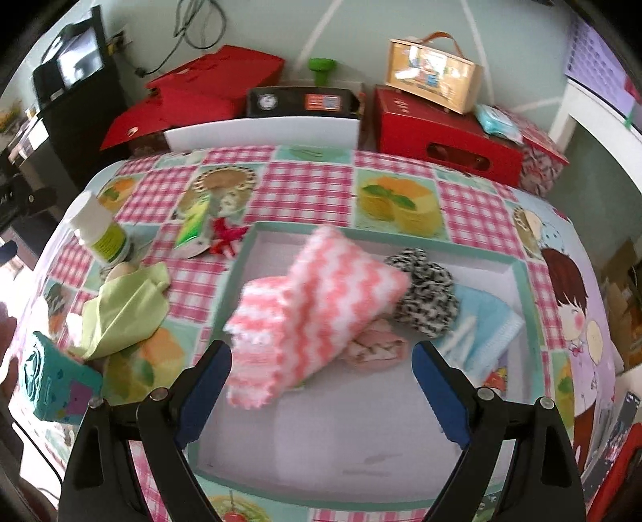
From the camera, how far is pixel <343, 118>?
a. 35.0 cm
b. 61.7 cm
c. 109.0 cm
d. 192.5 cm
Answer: a. 35.0 cm
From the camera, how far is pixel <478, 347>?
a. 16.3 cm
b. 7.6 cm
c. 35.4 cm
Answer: a. 16.3 cm
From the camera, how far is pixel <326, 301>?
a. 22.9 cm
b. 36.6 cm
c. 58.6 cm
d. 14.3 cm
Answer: d. 14.3 cm
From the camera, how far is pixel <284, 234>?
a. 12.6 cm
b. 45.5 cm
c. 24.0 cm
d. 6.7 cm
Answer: c. 24.0 cm
